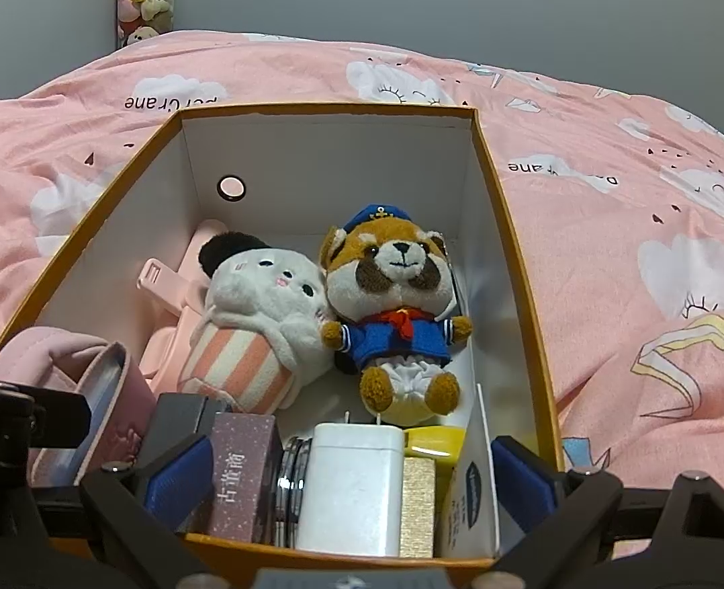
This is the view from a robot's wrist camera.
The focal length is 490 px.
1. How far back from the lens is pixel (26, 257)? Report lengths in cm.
roughly 37.3cm
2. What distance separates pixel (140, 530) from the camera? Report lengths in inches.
roughly 2.6in
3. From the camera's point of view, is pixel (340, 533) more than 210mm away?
no
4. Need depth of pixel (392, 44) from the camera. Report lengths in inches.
roughly 79.0in
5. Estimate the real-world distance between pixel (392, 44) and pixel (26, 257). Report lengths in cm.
roughly 199.7cm
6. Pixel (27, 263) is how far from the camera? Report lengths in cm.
roughly 36.5cm
